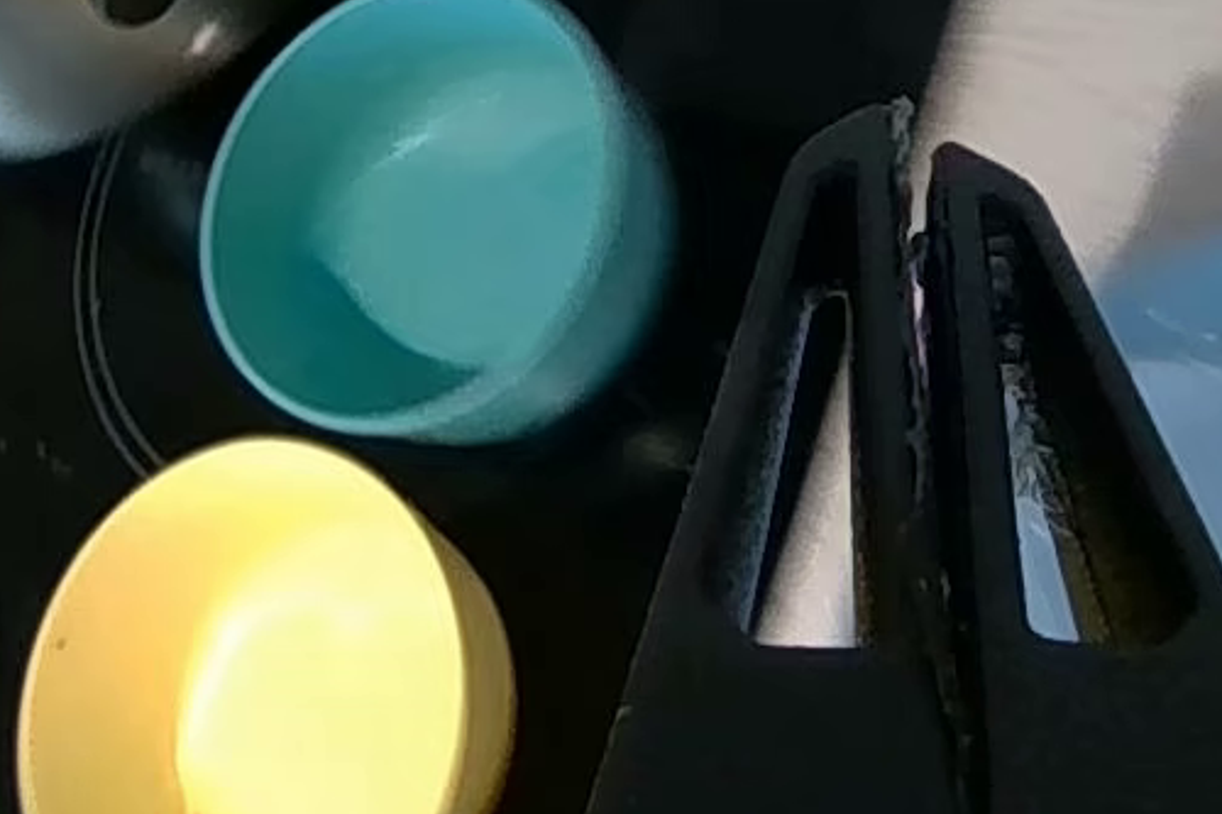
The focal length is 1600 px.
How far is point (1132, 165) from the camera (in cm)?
37.2
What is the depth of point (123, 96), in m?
0.431
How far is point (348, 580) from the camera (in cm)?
39.8
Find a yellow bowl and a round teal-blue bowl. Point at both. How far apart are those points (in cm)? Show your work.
Yellow bowl: at (265, 719), depth ~ 39.5 cm
Round teal-blue bowl: at (436, 206), depth ~ 41.7 cm
Offset across the image ~ 13.4 cm
Depth offset = 41.7 - 39.5 = 2.2 cm
Total distance = sqrt(offset across the image**2 + depth offset**2) = sqrt(13.4**2 + 2.2**2) = 13.6 cm
